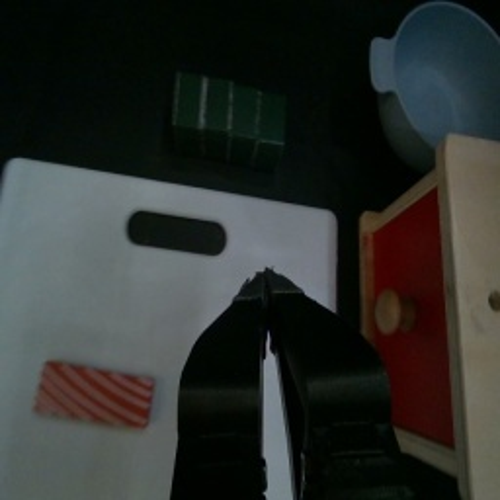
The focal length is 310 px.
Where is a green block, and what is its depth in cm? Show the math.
Pixel: (188, 131)
Endpoints: (172, 114), (200, 114)
Size in pixels = 200 - 172 = 28 px
Physical size ≈ 2.0 cm
Distance = focal length × physical size / size in pixels = 310 × 2.0 / 28 = 22.1 cm
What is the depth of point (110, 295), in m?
0.225
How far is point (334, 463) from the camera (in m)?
0.067
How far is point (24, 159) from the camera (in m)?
0.236
